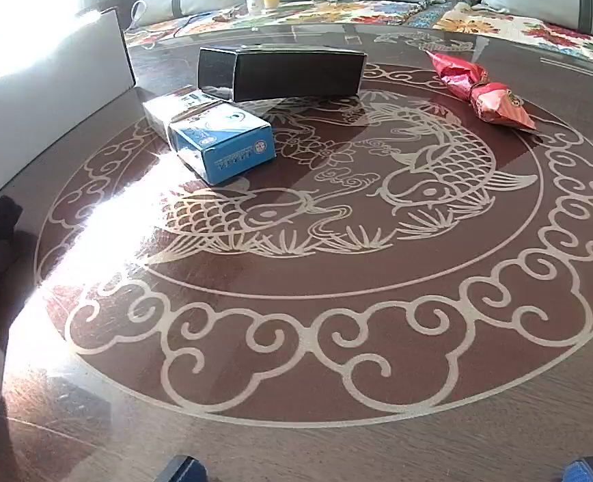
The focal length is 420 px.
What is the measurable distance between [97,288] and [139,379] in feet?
0.207

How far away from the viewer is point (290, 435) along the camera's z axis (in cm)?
11.4

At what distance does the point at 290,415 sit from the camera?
0.392ft

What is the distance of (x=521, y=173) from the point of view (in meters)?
0.200

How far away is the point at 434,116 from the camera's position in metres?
0.260

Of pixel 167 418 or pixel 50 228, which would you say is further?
pixel 50 228

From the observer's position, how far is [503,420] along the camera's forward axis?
0.343 feet

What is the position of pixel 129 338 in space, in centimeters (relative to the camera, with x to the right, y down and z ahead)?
(-6.7, 3.4, 15.5)

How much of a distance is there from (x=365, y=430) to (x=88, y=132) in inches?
14.43

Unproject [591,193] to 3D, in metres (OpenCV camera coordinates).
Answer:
(0.151, -0.033, 0.183)

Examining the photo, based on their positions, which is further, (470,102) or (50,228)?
(470,102)

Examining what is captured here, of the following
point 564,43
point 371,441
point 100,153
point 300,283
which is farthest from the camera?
point 564,43

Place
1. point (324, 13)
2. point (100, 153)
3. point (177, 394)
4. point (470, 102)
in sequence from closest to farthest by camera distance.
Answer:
point (177, 394) < point (470, 102) < point (100, 153) < point (324, 13)

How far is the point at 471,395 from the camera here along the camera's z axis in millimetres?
113

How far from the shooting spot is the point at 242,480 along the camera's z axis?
10.6 centimetres

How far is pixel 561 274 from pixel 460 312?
0.050 m

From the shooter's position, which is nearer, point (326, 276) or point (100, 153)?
point (326, 276)

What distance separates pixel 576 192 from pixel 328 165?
0.434 feet

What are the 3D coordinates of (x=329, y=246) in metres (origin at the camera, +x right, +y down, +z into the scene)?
(0.014, 0.002, 0.174)

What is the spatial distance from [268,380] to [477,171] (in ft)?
0.496

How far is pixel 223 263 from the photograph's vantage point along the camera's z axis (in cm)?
17.7

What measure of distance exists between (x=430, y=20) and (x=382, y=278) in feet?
2.845

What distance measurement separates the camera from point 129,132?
12.75 inches
